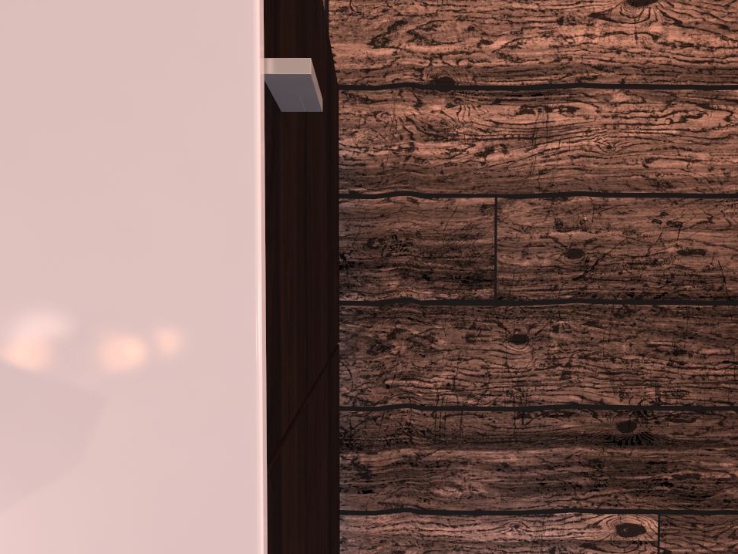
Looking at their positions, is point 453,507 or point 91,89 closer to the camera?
point 91,89

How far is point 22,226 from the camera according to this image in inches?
11.7

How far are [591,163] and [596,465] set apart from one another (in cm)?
55

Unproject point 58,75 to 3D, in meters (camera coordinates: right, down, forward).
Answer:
(-0.13, -0.09, 0.30)

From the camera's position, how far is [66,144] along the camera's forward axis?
30cm

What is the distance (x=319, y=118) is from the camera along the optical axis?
66 cm

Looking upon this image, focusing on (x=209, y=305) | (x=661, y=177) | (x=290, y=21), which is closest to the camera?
(x=209, y=305)

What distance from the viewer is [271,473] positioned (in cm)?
34

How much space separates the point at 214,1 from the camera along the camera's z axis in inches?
11.8

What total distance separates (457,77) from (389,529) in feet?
2.73

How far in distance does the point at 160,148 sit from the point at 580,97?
109 cm

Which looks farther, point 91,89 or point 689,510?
point 689,510

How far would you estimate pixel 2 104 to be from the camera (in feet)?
0.98

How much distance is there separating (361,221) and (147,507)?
96cm

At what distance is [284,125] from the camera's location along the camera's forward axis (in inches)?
15.7

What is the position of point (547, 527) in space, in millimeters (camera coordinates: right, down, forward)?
(331, 463, 1241)

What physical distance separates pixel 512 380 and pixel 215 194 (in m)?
1.01

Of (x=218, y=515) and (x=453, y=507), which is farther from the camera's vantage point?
(x=453, y=507)

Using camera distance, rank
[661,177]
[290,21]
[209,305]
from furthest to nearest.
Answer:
[661,177]
[290,21]
[209,305]

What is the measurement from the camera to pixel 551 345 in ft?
4.03

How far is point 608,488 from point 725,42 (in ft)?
2.73

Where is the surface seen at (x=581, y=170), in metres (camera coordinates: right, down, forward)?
(0.38, -0.19, 1.23)

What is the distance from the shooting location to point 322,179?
690 mm
